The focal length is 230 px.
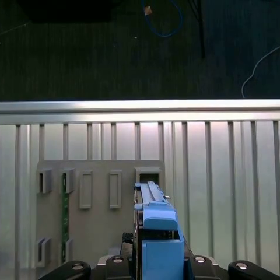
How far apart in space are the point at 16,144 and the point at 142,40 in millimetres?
1041

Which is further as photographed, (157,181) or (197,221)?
(197,221)

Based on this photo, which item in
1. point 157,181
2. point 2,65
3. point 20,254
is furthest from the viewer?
point 2,65

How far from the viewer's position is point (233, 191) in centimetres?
38.5

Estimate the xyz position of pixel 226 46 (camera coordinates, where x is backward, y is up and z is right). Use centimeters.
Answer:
(-125.3, 50.7, 47.2)

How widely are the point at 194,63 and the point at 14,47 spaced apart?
3.156 feet

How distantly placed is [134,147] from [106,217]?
0.121 meters

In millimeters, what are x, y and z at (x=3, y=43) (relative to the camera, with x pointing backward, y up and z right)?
(-1223, 511, -728)

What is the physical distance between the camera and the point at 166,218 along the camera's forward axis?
0.116 metres

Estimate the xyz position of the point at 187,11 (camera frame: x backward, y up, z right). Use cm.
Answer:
(-125.8, 70.0, 26.0)

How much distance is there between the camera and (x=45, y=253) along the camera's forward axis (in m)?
0.345

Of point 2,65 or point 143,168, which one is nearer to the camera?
point 143,168

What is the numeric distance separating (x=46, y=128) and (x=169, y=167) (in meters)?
0.213

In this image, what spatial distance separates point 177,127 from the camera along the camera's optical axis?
38.9 centimetres

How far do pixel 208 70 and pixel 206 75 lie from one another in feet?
0.095

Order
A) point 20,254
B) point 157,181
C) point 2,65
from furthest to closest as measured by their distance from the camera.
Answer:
point 2,65
point 20,254
point 157,181

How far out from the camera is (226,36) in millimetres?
1257

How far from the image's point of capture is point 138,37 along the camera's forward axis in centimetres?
124.1

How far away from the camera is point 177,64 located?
4.058ft

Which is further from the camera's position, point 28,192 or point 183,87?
point 183,87

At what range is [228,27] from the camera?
1.260 m

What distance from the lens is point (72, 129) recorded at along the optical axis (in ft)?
1.255

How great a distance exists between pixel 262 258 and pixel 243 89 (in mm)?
1045
